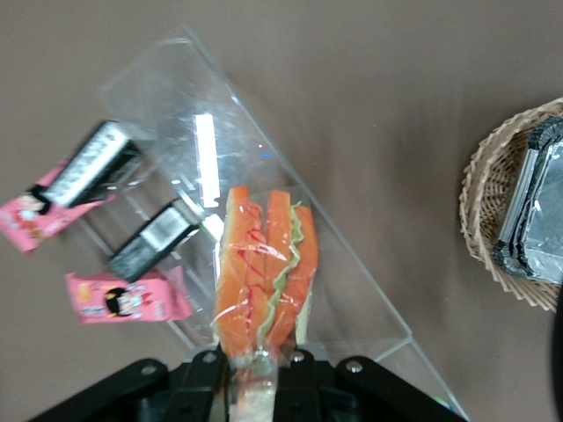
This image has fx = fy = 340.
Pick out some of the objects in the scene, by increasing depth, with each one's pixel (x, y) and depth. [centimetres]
1. clear plastic container: [199, 141]; 24.2 cm
2. black snack package: [107, 156]; 24.8 cm
3. black snack package: [155, 239]; 26.1 cm
4. pink snack package: [29, 219]; 33.4 cm
5. pink snack package: [99, 298]; 35.1 cm
6. wicker basket: [492, 170]; 38.7 cm

